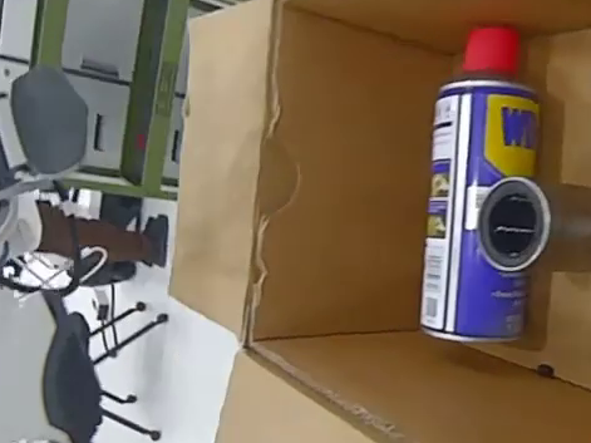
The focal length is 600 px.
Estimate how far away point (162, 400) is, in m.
2.88
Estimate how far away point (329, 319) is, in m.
0.43
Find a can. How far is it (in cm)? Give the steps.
Location: (486, 121)
Opposite edges: (471, 340), (489, 78)
Size in pixels = √((489 - 471)² + (340 - 78)²) = 263 px
Physical size ≈ 15.6 cm
Distance = focal length × physical size / size in pixels = 600 × 15.6 / 263 = 35.6 cm
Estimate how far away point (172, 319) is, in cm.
287.1
